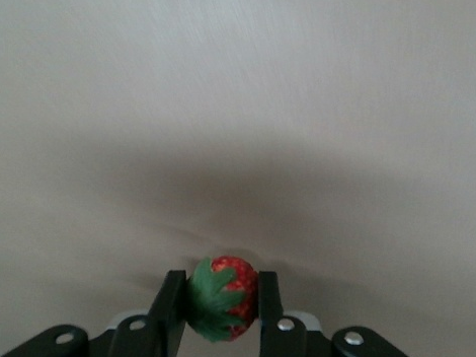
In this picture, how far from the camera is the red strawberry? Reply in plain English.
The camera is 14 cm from the red strawberry.
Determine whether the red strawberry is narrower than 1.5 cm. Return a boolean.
False
